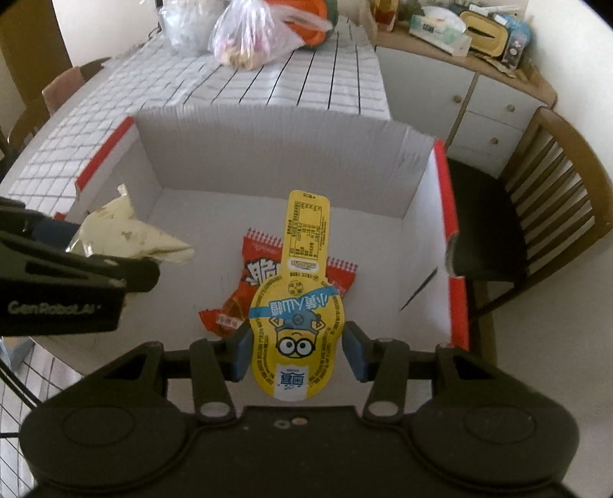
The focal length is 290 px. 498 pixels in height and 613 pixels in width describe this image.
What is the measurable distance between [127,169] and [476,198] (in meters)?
0.850

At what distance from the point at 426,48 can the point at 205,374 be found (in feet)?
2.690

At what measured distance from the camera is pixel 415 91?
0.618m

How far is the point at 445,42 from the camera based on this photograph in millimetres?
508

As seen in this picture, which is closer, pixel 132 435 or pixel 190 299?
pixel 132 435

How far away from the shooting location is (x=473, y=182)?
754mm

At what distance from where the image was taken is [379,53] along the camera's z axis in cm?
53.7

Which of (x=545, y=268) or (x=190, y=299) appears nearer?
(x=190, y=299)

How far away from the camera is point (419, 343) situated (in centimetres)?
16.6

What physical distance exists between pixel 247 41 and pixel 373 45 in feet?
1.053

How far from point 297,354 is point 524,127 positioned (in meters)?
0.943

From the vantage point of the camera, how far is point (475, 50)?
1.858 feet

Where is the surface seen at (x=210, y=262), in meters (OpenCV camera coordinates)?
(-0.083, 0.002, 0.252)

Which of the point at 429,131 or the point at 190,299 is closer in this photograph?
the point at 190,299

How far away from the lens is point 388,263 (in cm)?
25.3

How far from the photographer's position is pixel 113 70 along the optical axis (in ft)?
1.740

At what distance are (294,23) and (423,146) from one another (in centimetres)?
41.8

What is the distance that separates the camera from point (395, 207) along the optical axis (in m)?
0.261

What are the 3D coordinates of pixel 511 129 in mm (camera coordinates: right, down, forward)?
(639, -400, 624)

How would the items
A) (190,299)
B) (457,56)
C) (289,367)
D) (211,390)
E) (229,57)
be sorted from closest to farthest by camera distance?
1. (211,390)
2. (289,367)
3. (190,299)
4. (229,57)
5. (457,56)

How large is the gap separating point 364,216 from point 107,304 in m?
0.240

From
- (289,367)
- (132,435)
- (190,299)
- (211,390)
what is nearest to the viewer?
(132,435)

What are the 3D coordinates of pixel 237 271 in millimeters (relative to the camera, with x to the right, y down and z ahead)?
(-57, 9, 248)
